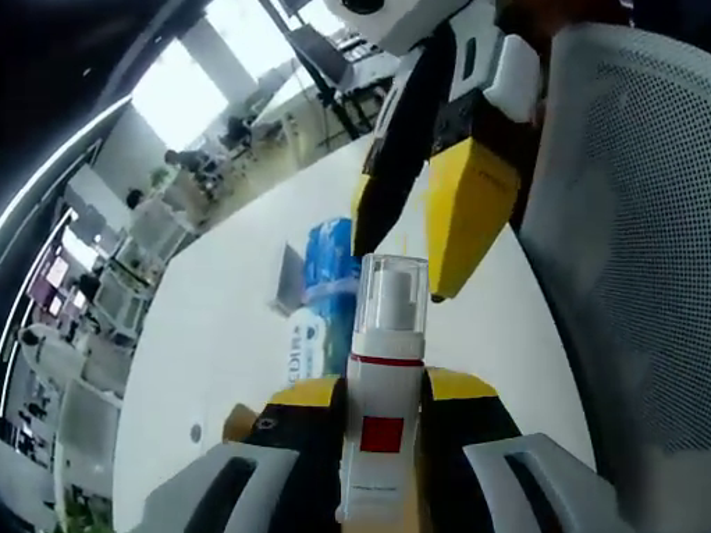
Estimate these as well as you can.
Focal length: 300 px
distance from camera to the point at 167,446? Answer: 45.9 cm
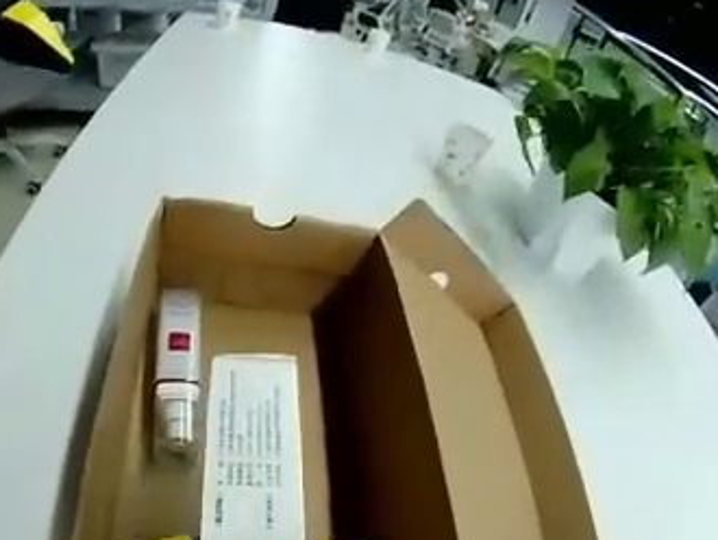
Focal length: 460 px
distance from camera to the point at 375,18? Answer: 452.4 cm
